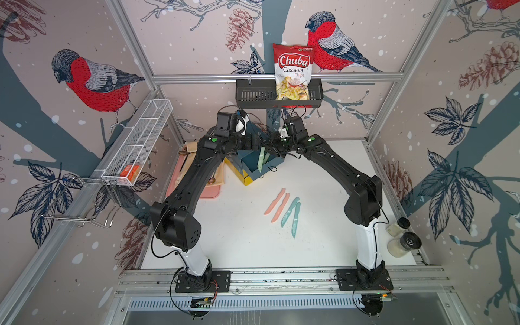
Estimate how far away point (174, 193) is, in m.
0.474
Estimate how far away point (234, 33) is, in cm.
83.4
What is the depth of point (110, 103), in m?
0.735
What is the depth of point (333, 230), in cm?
86.0
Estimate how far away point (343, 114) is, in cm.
117.2
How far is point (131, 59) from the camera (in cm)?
84.5
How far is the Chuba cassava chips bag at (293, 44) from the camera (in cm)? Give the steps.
Actual size ~ 18.0 cm
Edge pixels: (272, 43), (314, 46)
Size in pixels = sqrt((314 - 272)**2 + (46 - 43)**2) = 42 px
Focal length ~ 200 px
Depth = focal length * actual size / size in pixels = 200 * 18.0 / 42 = 85.7 cm
